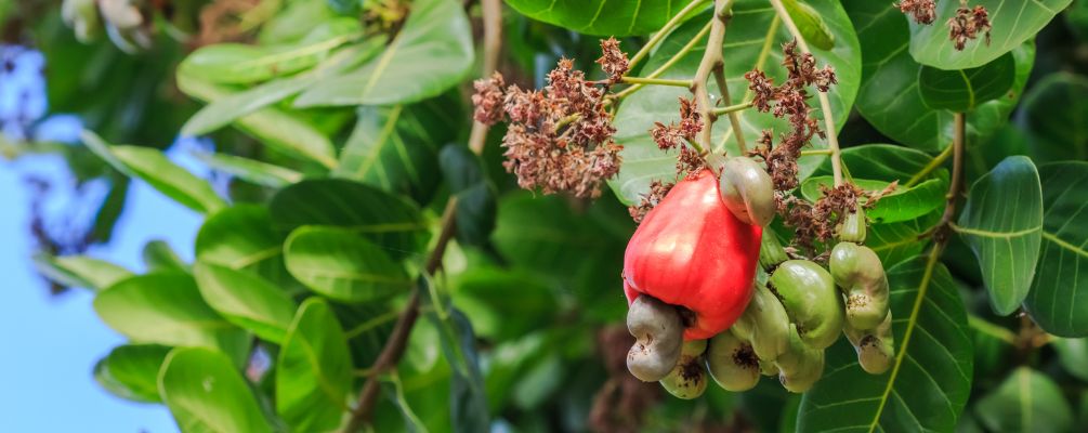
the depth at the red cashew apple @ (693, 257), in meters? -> The depth is 0.722 meters.
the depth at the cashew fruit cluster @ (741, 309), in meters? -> The depth is 0.733 meters.
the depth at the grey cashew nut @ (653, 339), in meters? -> The depth is 0.723 meters.
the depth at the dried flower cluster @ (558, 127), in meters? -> The depth is 0.774 meters.
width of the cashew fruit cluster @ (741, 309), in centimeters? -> Approximately 10.5 centimeters.
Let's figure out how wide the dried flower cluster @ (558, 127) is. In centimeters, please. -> Roughly 5.5 centimeters.
